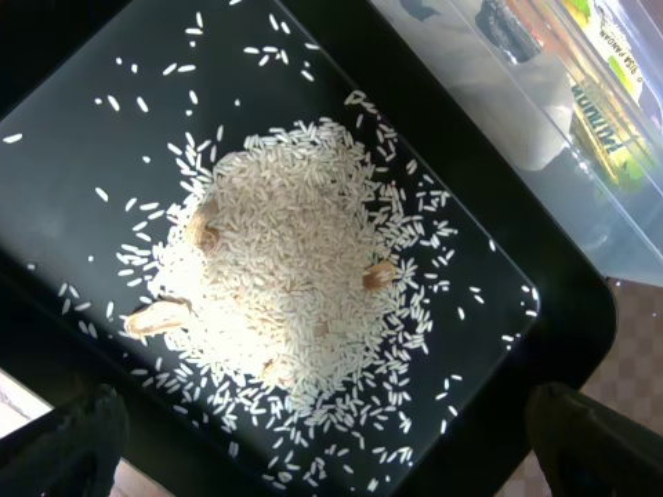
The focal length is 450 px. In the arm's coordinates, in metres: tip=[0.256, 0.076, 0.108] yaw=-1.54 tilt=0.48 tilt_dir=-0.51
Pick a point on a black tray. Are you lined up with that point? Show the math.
Black tray: at (15, 152)
Spot straight below the gripper: (257, 311)
Error right in the picture: about -0.097 m
Error up in the picture: about 0.068 m
Picture right, in the arm's axes = (cos(yaw), sin(yaw)) = (cos(-1.54), sin(-1.54)) = (0.031, -1.000)
Picture up, in the arm's axes = (-sin(yaw), cos(yaw)) = (1.000, 0.031)
Move = error right * picture right + error up * picture up = -0.097 * (0.031, -1.000) + 0.068 * (1.000, 0.031) = (0.065, 0.099) m
Target = tip + move = (0.256, 0.076) + (0.065, 0.099) = (0.321, 0.175) m
Distance to move = sqrt(0.065^2 + 0.099^2) = 0.118 m
Lined up (within 0.02 m)? 0.118 >= 0.02, so no
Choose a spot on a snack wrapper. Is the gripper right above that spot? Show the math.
Snack wrapper: at (604, 95)
Spot straight below the gripper: (257, 311)
Error right in the picture: about 0.096 m
Error up in the picture: about 0.080 m
Picture right, in the arm's axes = (cos(yaw), sin(yaw)) = (cos(-1.54), sin(-1.54)) = (0.031, -1.000)
Picture up, in the arm's axes = (-sin(yaw), cos(yaw)) = (1.000, 0.031)
Move = error right * picture right + error up * picture up = 0.096 * (0.031, -1.000) + 0.080 * (1.000, 0.031) = (0.083, -0.094) m
Target = tip + move = (0.256, 0.076) + (0.083, -0.094) = (0.339, -0.018) m
Distance to move = sqrt(0.083^2 + (-0.094)^2) = 0.125 m
Lined up (within 0.02 m)? 0.125 >= 0.02, so no
